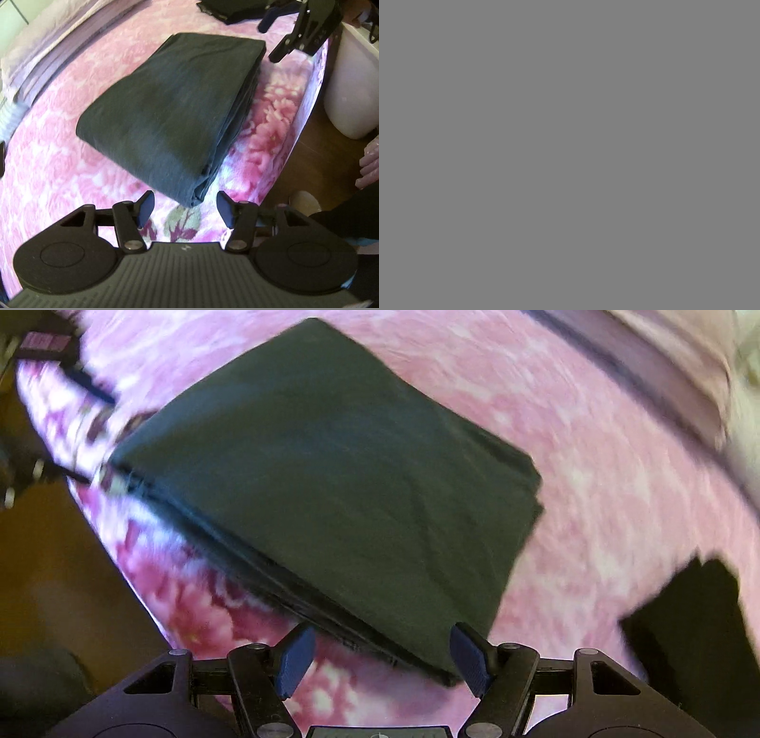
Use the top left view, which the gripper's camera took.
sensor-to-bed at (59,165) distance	30 centimetres
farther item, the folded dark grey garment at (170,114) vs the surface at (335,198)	The surface at (335,198)
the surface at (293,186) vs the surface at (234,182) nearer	The surface at (234,182)
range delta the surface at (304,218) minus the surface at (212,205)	-14 centimetres
